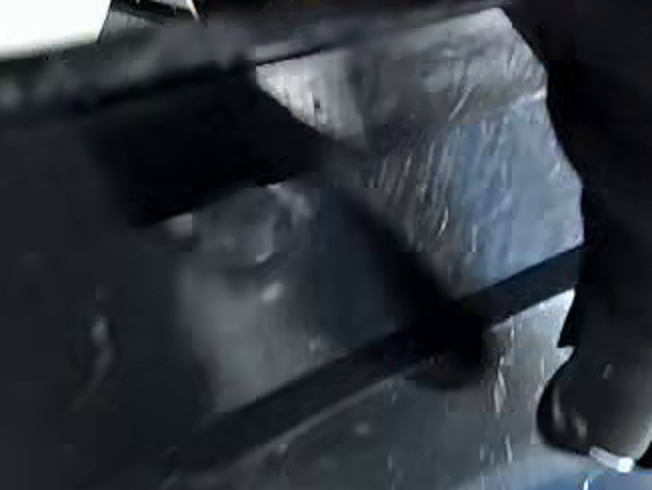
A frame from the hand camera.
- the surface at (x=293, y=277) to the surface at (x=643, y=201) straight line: 81 millimetres.
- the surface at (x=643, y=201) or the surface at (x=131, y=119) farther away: The surface at (x=131, y=119).
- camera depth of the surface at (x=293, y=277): 129 millimetres.
